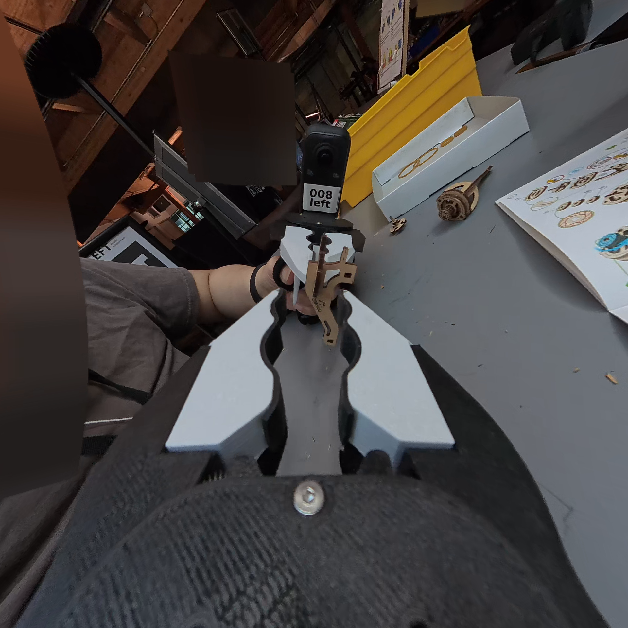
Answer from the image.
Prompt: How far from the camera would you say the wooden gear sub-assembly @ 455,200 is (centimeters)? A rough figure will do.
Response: 24

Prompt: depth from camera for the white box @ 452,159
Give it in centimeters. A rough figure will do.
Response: 30

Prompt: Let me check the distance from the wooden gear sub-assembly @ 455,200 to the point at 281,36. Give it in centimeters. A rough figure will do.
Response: 689

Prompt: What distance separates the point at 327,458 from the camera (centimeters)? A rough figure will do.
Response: 17

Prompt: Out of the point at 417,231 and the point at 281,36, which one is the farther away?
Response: point at 281,36

